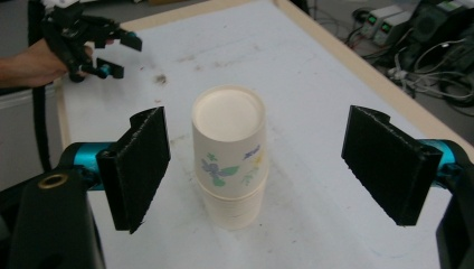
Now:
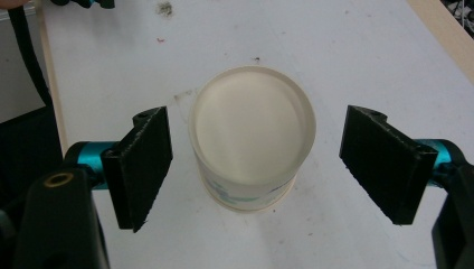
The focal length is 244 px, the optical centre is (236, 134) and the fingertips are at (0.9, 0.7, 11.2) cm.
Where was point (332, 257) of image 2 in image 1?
[316, 259]
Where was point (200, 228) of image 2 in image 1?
[197, 246]
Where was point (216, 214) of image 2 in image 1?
[210, 233]
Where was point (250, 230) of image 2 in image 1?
[242, 243]
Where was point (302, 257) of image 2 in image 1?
[290, 262]
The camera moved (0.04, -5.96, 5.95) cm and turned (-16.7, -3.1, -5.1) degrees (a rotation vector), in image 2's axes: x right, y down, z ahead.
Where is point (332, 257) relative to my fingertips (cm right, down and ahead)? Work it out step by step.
In image 1: (316, 259)
Lens distortion: small
Without the rotation = (316, 259) rotated by (16.7, 3.1, 5.1) degrees = (315, 187)
Disparity in y = 187 - 257 = -70 px
Pixels from centre = 187 - 134 = 53 px
Depth = (focal length × move down - pixels from centre × move ahead) / disparity = (244 × (-5.96) - 53 × 5.95) / (-70) = (-1454.24 - 315.35) / (-70) = -1769.59 / (-70) = 25.3 cm
Right of the camera ≈ 10.1 cm
Down from the camera ≈ 12.9 cm
From the fingertips = (right, down, depth) - fingertips = (10.1, 12.9, 25.3) - (0.9, 0.7, 11.2) = (9.2, 12.2, 14.1) cm
Is that point where the fingertips would close? no
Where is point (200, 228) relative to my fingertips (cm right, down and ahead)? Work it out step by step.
In image 1: (197, 246)
Lens distortion: small
Without the rotation = (197, 246) rotated by (16.7, 3.1, 5.1) degrees = (207, 165)
Disparity in y = 165 - 228 = -63 px
Pixels from centre = 165 - 134 = 31 px
Depth = (focal length × move down - pixels from centre × move ahead) / disparity = (244 × (-5.96) - 31 × 5.95) / (-63) = (-1454.24 - 184.45) / (-63) = -1638.69 / (-63) = 26.0 cm
Right of the camera = (x - centre x) × depth / focal length = (200 - 236) × 26.0 / 244 = -3.8 cm
Down from the camera = (y - centre y) × depth / focal length = (228 - 134) × 26.0 / 244 = 10.0 cm
From the fingertips = (right, down, depth) - fingertips = (-3.8, 10.0, 26.0) - (0.9, 0.7, 11.2) = (-4.7, 9.3, 14.8) cm
Is that point where the fingertips would close? no
